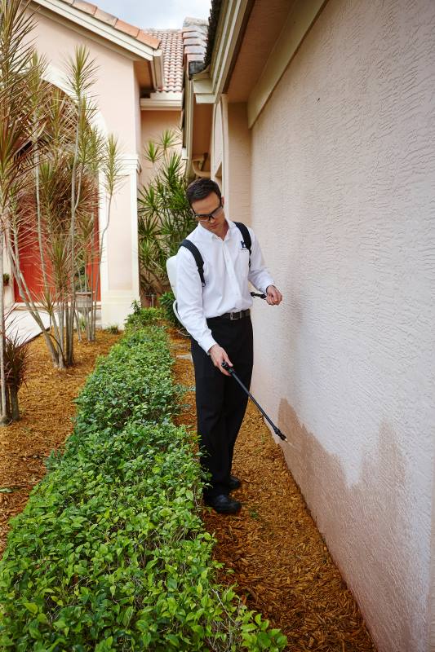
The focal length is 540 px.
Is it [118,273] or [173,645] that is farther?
[118,273]

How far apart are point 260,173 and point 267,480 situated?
2.67 meters

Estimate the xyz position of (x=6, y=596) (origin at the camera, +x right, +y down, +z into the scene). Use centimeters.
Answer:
(-67, 86, 172)

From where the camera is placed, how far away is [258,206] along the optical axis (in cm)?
504

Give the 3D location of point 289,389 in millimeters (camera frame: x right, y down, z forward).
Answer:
(517, 456, 3922)

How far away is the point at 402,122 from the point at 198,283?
1.54 m

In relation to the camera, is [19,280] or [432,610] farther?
[19,280]

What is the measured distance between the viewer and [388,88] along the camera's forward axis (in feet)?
6.58

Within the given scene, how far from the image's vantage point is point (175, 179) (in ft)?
37.3

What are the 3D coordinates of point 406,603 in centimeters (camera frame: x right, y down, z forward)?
(66, 97, 191)

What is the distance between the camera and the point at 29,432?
4672mm

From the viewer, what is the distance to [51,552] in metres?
2.02

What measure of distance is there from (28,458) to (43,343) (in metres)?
4.93

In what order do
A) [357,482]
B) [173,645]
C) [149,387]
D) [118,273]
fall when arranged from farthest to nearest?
[118,273] → [149,387] → [357,482] → [173,645]

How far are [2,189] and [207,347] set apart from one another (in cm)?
251

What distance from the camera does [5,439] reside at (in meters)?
4.45

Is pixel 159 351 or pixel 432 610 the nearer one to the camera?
pixel 432 610

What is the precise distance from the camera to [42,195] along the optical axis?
6.96m

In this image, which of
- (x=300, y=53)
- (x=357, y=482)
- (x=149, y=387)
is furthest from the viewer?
(x=149, y=387)

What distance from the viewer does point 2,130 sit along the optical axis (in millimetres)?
4320

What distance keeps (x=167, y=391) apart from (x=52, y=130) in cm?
427

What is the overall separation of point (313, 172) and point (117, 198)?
8384 mm

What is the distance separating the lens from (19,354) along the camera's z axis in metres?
4.89
